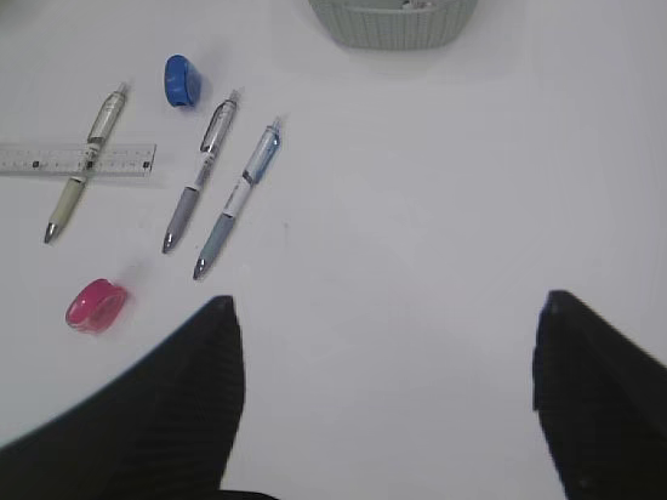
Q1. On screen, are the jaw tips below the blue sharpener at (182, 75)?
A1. Yes.

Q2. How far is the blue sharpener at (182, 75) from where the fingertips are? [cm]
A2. Approximately 42.8 cm.

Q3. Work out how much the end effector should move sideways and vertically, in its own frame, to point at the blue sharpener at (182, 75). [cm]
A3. Left: 16.1 cm, down: 5.0 cm.

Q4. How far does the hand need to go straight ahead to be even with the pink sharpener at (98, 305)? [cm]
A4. Approximately 27.2 cm.

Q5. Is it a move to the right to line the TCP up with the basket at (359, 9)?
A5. No.

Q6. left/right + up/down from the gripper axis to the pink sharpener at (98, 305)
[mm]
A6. Left: 207 mm, down: 191 mm.

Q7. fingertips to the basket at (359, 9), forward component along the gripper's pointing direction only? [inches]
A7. Approximately 14.8 in.

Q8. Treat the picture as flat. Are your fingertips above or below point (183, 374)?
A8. Above.

